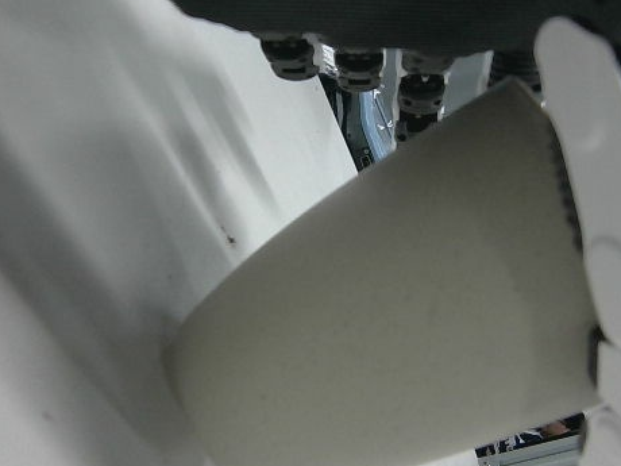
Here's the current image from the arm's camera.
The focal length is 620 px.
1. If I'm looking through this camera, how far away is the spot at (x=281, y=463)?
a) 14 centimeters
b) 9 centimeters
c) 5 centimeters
a
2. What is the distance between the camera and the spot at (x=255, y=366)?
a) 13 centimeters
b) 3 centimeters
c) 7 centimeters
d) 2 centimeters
a
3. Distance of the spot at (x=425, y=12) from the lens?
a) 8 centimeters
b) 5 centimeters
a
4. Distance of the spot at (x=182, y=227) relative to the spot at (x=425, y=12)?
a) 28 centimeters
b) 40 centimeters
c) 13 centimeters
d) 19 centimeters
c
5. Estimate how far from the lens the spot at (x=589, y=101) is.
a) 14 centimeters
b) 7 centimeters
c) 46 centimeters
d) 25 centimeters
b
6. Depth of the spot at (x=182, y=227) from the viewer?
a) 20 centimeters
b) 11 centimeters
a
